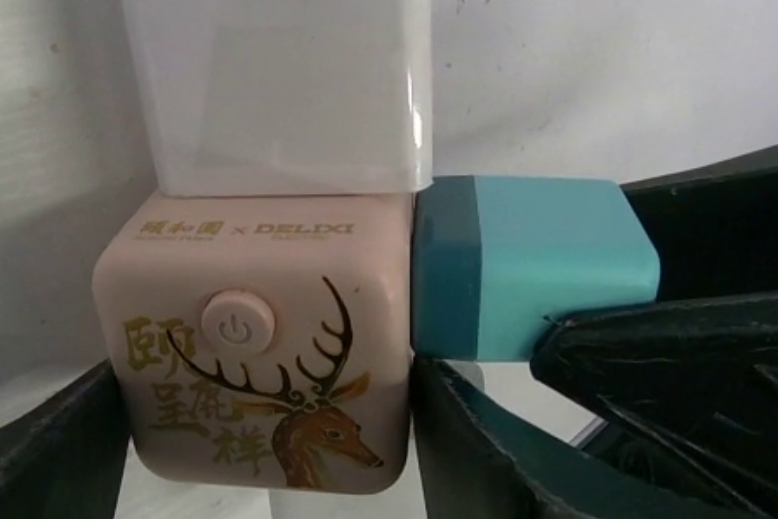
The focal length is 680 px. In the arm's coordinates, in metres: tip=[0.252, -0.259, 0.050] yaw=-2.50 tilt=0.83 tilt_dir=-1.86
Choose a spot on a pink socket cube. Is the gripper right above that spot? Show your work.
Pink socket cube: pixel (249, 386)
Going straight down, the gripper lands at: (274, 361)
Gap right in the image ≈ -0.018 m
Gap up in the image ≈ 0.010 m (measured in the arm's xy plane; from this camera angle, the point appears below the landing spot)
Image right, in the arm's axes = (cos(yaw), sin(yaw)) = (cos(-2.50), sin(-2.50)) = (-0.801, -0.598)
Image up, in the arm's axes = (-sin(yaw), cos(yaw)) = (0.598, -0.801)
Move = gap right × image right + gap up × image up = -0.018 × (-0.801, -0.598) + 0.010 × (0.598, -0.801) = (0.020, 0.003) m
Target = tip + move = (0.252, -0.259) + (0.020, 0.003) = (0.272, -0.256) m
Length of the move = √(0.020² + 0.003²) = 0.02022 m
Lined up (within 0.02 m)? 0.02022 ≥ 0.02, so no
